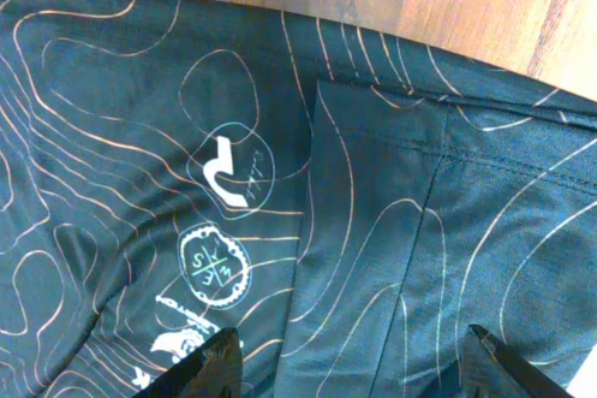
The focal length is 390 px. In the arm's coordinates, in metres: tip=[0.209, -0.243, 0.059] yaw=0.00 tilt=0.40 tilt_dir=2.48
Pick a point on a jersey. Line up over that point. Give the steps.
Jersey: pixel (114, 143)
Where the gripper would land: (404, 269)
Offset right in the picture ≈ -0.153 m
Offset up in the picture ≈ 0.050 m
Picture right, in the arm's axes = (cos(yaw), sin(yaw)) = (cos(0.00), sin(0.00)) = (1.000, 0.000)
Picture up, in the arm's axes = (-sin(yaw), cos(yaw)) = (0.000, 1.000)
Move = offset right · picture right + offset up · picture up = -0.153 · (1.000, 0.000) + 0.050 · (0.000, 1.000) = (-0.153, 0.050) m
Target = tip + move = (0.209, -0.243) + (-0.153, 0.050) = (0.056, -0.193) m
Distance to move = √((-0.153)² + 0.050²) = 0.161 m
Lined up before moving (within 0.02 m)? 0.161 ≥ 0.02, so no
